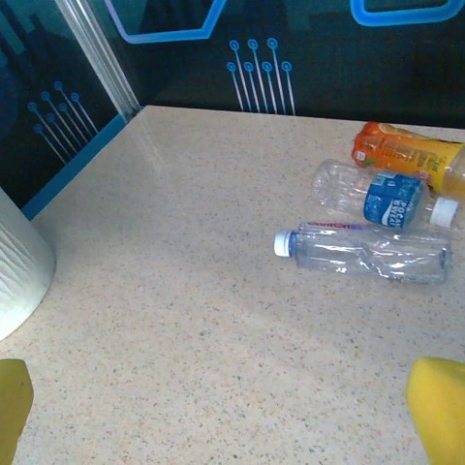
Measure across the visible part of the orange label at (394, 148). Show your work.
Actual size: about 11.8 cm
Edges: (356, 136), (448, 166)
Size in pixels = sqrt((448 - 356)^2 + (166 - 136)^2) = 97 px
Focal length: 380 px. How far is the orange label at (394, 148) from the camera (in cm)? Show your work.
Depth = focal length * actual size / size in pixels = 380 * 11.8 / 97 = 46.2 cm
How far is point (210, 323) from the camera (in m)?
0.455
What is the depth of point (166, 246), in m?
0.562
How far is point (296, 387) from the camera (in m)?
0.377
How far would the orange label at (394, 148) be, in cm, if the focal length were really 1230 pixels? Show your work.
Depth = focal length * actual size / size in pixels = 1230 * 11.8 / 97 = 149.6 cm
